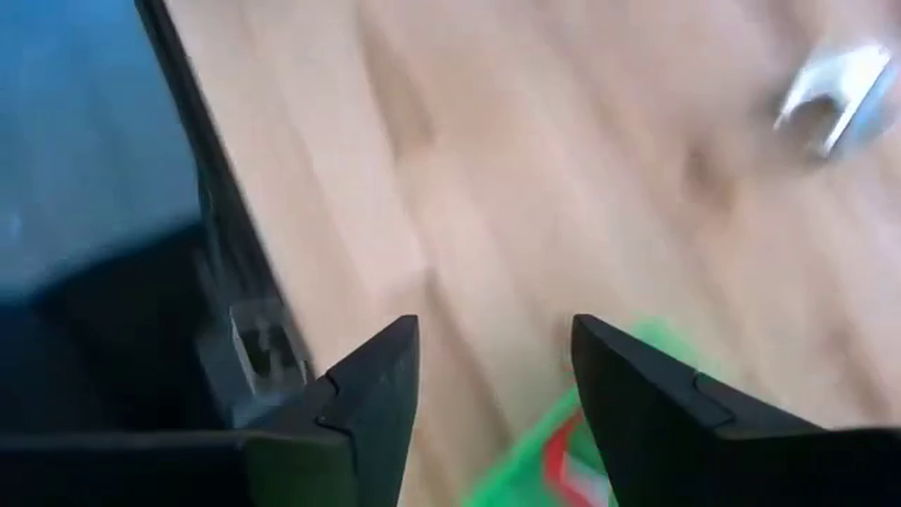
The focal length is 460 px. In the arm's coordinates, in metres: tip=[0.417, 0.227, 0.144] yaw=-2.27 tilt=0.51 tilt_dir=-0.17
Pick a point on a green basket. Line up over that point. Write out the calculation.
Green basket: at (511, 486)
Where the gripper would land: (553, 305)
Error right in the image ≈ -0.023 m
Error up in the image ≈ -0.097 m
Image right, in the arm's axes = (cos(yaw), sin(yaw)) = (cos(-2.27), sin(-2.27)) = (-0.644, -0.765)
Image up, in the arm's axes = (-sin(yaw), cos(yaw)) = (0.765, -0.644)
Move = error right * image right + error up * image up = -0.023 * (-0.644, -0.765) + (-0.097) * (0.765, -0.644) = (-0.059, 0.080) m
Goal = tip + move = (0.417, 0.227) + (-0.059, 0.080) = (0.358, 0.307) m
Length of the move = sqrt((-0.059)^2 + 0.080^2) = 0.099 m
Lined up before moving (within 0.02 m)? 0.099 >= 0.02, so no
